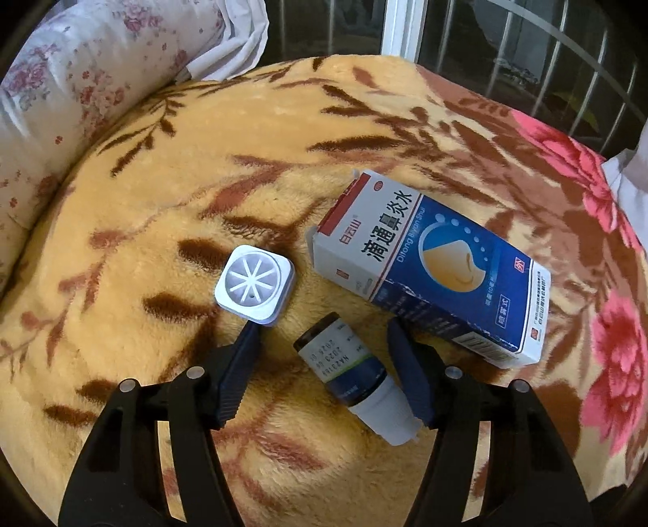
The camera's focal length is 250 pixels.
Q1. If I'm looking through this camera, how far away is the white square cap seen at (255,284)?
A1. approx. 103mm

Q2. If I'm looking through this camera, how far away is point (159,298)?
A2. approx. 112mm

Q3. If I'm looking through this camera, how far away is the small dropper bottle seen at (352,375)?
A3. approx. 86mm

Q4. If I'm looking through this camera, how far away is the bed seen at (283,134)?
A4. approx. 192mm

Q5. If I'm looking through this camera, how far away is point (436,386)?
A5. approx. 67mm

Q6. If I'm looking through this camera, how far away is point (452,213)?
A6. approx. 104mm

